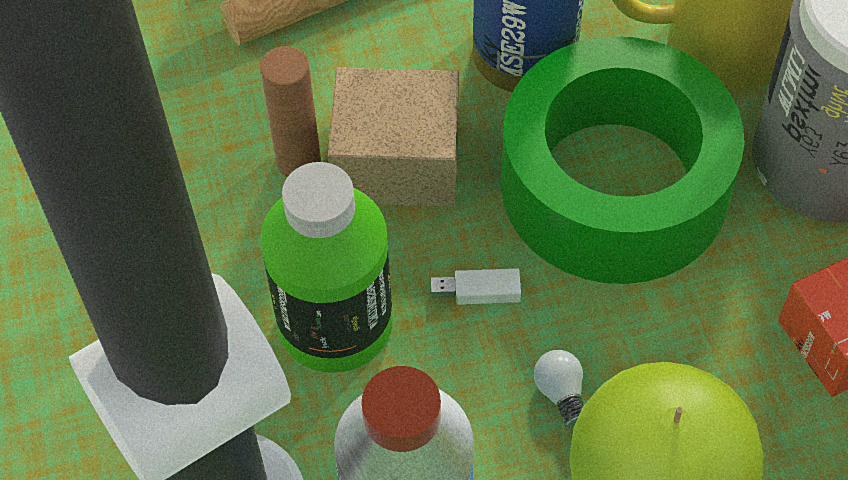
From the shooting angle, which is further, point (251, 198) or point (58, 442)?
point (251, 198)

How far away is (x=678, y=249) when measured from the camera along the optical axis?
2.427 feet

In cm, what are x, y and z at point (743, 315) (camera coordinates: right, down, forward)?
(15.4, 3.6, 74.6)

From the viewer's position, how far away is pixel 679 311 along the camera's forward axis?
2.453 ft

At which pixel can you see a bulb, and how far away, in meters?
[561,383], 0.707 meters

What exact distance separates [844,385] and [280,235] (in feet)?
0.886

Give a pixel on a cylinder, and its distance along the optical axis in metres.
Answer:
(290, 108), 0.739 metres

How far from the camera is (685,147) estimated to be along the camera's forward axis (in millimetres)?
781

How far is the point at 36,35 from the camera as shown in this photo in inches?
14.72

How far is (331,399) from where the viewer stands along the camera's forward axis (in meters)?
0.726

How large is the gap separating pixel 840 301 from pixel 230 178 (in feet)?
1.008

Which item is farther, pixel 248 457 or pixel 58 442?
pixel 58 442

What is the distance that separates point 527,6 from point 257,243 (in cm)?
17.7

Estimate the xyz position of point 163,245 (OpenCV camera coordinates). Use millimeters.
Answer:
(-78, 2, 462)

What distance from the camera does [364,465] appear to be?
0.600m

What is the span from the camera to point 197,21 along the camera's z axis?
0.846 m

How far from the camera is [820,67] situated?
0.685 metres

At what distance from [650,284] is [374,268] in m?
0.156

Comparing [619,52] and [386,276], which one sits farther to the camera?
[619,52]
